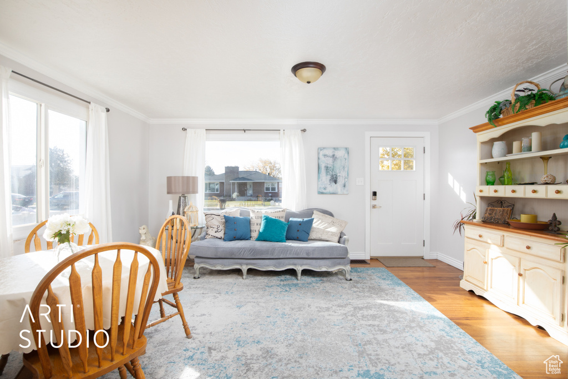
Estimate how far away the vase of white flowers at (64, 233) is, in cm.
164.3
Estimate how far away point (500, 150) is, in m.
2.910
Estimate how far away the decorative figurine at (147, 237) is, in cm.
406.2
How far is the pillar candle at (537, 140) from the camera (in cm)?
252.9
